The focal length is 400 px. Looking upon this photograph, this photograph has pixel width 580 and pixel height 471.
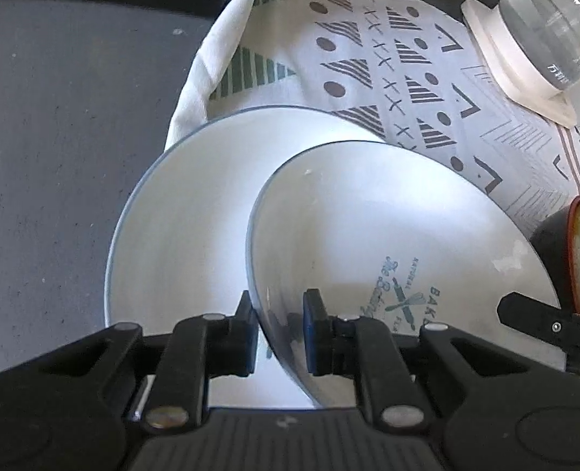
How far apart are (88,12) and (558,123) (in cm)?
59.9

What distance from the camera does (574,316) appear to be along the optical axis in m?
0.163

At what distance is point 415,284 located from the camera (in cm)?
20.7

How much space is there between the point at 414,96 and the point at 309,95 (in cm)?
12.1

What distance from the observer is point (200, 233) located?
0.646 ft

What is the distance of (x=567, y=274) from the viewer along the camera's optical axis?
250 millimetres

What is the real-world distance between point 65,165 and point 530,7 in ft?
1.661

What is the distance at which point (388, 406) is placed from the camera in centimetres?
6.5

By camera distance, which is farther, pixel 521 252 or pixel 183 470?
pixel 521 252

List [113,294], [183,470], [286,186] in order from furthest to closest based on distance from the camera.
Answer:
[286,186] > [113,294] > [183,470]

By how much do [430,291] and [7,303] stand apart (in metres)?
0.223

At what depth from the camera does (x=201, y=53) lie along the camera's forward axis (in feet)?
0.738

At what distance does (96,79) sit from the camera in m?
0.219

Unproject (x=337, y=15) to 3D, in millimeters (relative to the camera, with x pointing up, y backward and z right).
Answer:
(201, -329, 44)

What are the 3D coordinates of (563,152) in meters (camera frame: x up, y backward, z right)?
(0.115, -0.486, 0.405)

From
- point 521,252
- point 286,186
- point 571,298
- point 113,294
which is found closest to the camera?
point 113,294

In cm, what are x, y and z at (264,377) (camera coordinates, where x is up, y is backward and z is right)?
(-7.2, -19.5, -1.3)

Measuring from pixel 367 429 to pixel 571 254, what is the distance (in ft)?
0.914

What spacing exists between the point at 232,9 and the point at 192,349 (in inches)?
8.73

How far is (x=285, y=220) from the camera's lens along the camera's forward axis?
0.181 metres

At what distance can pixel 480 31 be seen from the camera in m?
0.426

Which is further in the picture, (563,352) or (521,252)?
(521,252)

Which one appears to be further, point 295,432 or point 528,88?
point 528,88
